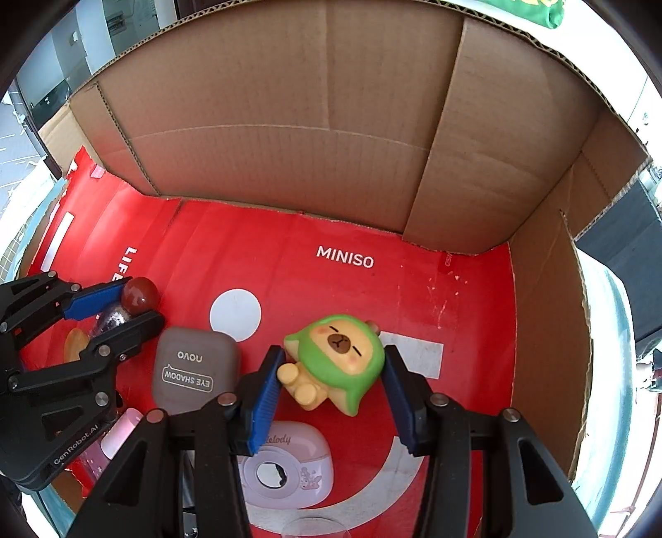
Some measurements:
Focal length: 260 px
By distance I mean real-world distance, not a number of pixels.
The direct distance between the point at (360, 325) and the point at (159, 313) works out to 11.8 centimeters.
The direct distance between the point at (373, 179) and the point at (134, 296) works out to 15.3 centimeters.
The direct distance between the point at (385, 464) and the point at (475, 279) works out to 12.1 centimeters.
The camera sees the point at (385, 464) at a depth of 10.6 centimeters.
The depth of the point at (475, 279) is 14.2 centimeters.
